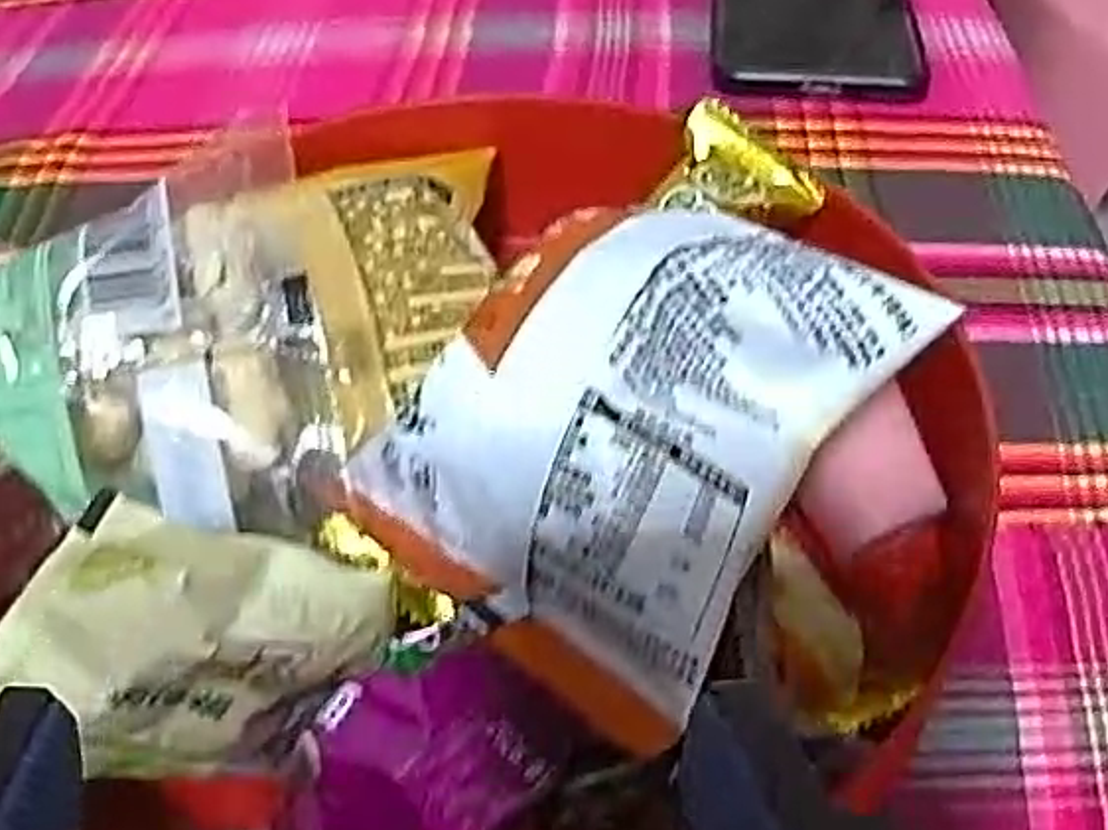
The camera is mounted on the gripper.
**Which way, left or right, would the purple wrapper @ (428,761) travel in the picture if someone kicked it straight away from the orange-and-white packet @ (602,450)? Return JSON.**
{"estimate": "left"}

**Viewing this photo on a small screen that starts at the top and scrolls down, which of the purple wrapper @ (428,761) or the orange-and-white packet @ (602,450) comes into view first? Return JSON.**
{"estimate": "the orange-and-white packet"}

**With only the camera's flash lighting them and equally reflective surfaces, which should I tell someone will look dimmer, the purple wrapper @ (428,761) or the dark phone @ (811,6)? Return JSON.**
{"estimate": "the dark phone"}

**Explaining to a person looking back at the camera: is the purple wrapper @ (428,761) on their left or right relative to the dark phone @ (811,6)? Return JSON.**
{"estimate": "right"}

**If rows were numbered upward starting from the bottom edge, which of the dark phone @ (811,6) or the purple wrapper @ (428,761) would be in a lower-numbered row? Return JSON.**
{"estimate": "the purple wrapper"}

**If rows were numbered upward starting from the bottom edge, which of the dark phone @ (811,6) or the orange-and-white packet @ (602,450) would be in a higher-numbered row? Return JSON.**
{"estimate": "the dark phone"}

